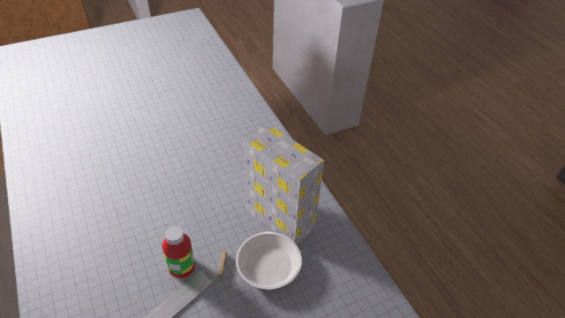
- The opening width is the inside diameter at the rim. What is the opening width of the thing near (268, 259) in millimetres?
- Roughly 114mm.
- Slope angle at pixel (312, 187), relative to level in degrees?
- Roughly 90°.
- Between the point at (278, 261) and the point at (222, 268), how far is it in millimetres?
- Roughly 107mm.
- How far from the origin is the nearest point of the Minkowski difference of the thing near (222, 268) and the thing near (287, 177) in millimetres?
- Roughly 102mm.
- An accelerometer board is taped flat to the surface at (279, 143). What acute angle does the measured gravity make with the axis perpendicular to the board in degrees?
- Roughly 0°.
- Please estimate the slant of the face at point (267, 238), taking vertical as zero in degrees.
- Roughly 35°.
